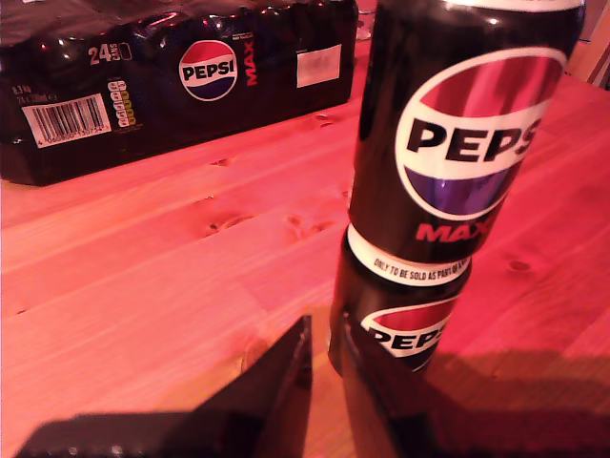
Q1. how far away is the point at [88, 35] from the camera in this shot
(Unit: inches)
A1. Depth: 13.6 in.

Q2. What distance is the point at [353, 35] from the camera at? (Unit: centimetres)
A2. 49.4 cm.

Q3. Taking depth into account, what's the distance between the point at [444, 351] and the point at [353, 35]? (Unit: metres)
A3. 0.370 m

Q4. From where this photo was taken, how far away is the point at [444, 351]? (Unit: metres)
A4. I'd estimate 0.288 m.

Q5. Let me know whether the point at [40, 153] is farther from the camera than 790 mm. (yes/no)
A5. no

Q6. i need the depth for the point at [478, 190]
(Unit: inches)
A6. About 5.9 in from the camera.

